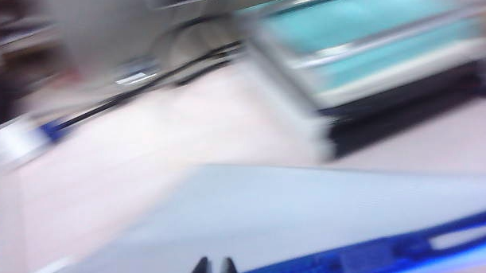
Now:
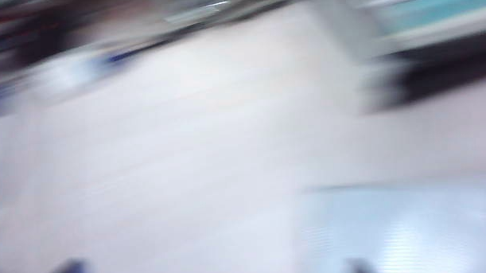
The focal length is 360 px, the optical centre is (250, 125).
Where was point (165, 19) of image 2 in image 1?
[107, 85]
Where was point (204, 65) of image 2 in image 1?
[147, 129]
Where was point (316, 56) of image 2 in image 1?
[255, 113]
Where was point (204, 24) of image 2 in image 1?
[147, 88]
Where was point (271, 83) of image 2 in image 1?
[214, 142]
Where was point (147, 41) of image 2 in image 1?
[88, 108]
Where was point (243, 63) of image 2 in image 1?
[186, 124]
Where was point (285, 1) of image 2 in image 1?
[225, 63]
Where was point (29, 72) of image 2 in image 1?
out of view
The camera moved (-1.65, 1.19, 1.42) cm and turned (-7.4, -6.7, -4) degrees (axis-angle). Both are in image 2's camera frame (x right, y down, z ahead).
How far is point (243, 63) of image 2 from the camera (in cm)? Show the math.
Match in image 1: (186, 124)
Lens distortion: small
Without the rotation = (186, 124) rotated by (7.4, 6.7, 4) degrees = (230, 75)
Shift in x = 230 - 243 = -13 px
Pixels from centre = 230 - 250 = -20 px
Depth = (focal length × move right - pixels from centre × move ahead) / shift = (360 × (-1.65) - (-20) × 1.42) / (-13) = (-594 - (-28.4)) / (-13) = -565.6 / (-13) = 43.5 cm
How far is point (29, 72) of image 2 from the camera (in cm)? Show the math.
Match in image 1: out of view, so can't triangulate
Depth by eye ≈ 43.9 cm
